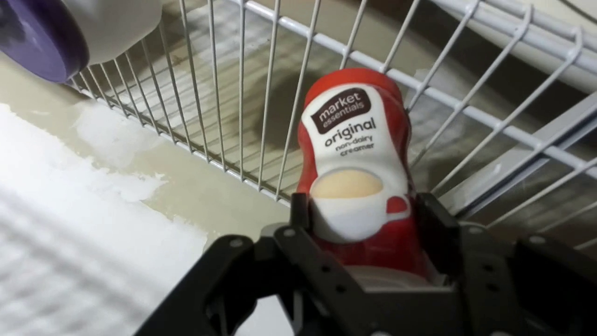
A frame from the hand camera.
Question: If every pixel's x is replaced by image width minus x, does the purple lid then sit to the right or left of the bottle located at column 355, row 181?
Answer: right

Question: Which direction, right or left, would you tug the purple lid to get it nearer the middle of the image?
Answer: right

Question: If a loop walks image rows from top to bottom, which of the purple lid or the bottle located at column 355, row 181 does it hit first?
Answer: the purple lid

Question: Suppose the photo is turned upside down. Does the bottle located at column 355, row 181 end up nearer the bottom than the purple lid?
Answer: no

